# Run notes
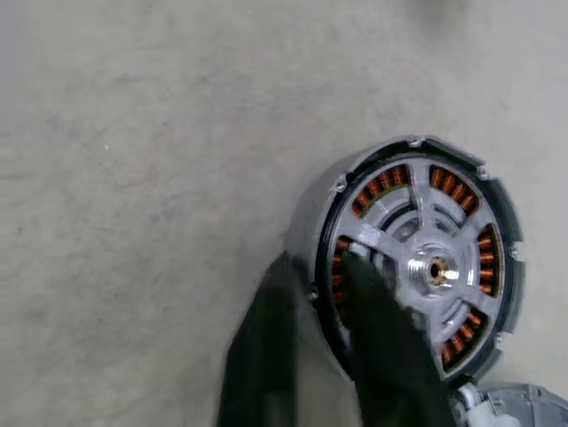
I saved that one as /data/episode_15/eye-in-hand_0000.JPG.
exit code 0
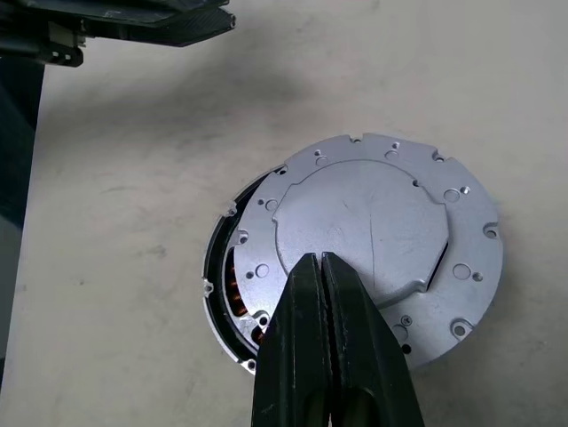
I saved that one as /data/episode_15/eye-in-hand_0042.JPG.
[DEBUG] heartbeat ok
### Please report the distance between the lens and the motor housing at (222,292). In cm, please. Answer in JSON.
{"answer_cm": 12}

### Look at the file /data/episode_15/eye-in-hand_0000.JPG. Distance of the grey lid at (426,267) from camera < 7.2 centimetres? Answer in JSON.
{"answer": false}

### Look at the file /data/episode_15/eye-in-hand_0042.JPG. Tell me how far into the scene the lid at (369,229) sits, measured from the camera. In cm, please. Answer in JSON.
{"answer_cm": 10}

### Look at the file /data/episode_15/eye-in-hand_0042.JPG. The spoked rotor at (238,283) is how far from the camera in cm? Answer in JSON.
{"answer_cm": 11}

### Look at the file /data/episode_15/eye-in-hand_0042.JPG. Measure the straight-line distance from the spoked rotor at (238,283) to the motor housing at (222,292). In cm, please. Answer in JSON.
{"answer_cm": 1}

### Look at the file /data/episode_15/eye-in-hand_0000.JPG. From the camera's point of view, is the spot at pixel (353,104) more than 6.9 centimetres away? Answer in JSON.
{"answer": true}

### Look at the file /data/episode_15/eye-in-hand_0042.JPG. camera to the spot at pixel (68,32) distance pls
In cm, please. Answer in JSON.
{"answer_cm": 14}

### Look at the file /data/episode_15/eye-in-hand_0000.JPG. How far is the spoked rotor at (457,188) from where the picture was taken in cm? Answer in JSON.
{"answer_cm": 12}

